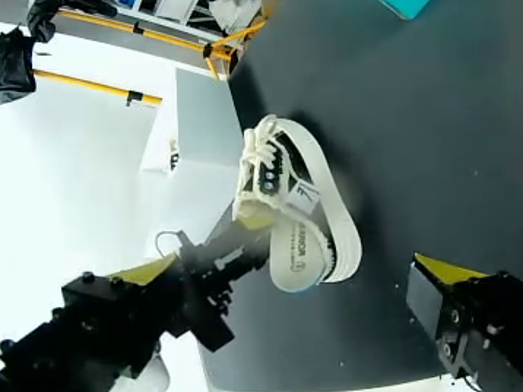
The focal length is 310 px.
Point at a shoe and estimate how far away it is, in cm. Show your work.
Location: (287, 189)
Opposite edges: (245, 224), (334, 185)
Size in pixels = √((334 − 245)² + (224 − 185)²) = 97 px
Real size ≈ 11.0 cm
Distance from the camera = focal length × real size ÷ size in pixels = 310 × 11.0 ÷ 97 = 35.2 cm
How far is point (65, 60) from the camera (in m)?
1.549
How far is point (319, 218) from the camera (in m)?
0.328
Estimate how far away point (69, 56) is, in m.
1.572
